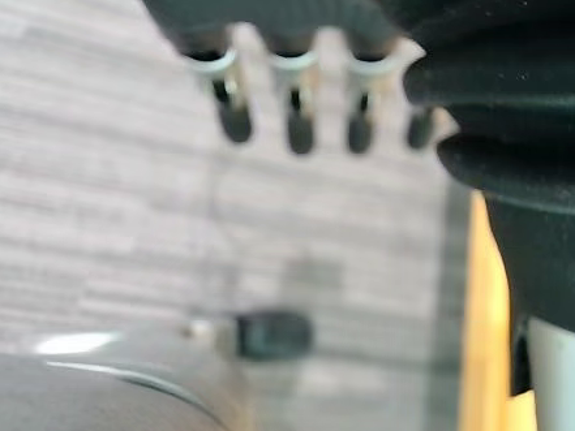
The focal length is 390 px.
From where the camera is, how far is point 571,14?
0.154 ft

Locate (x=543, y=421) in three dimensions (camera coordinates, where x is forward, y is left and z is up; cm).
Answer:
(6.8, -4.6, -3.7)

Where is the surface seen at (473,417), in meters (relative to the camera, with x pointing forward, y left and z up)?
(0.398, -0.196, -0.212)

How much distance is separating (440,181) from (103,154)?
510 millimetres

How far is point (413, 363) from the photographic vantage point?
1.803ft

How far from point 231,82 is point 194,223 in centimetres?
42.6

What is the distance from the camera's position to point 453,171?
0.216 ft

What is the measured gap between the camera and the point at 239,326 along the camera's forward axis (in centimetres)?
52.2

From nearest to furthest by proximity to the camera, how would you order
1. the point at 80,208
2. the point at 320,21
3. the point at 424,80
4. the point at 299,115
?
the point at 424,80, the point at 320,21, the point at 299,115, the point at 80,208

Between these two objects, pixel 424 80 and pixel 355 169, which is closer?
pixel 424 80

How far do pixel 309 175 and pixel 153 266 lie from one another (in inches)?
10.16

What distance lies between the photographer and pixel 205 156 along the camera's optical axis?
22.85 inches

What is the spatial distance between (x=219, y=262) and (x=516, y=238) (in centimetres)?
50.2

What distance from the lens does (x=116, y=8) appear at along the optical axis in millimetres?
621

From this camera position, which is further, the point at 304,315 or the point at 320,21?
the point at 304,315

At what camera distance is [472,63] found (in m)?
0.054

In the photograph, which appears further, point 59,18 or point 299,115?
point 59,18

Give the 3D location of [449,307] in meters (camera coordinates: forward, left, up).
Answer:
(0.581, -0.246, -0.140)

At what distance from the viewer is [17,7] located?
59.1 centimetres

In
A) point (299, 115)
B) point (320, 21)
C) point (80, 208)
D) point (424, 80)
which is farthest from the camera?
point (80, 208)

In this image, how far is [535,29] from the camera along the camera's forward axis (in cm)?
4.9

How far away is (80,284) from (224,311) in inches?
7.15

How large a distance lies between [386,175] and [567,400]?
1.914ft
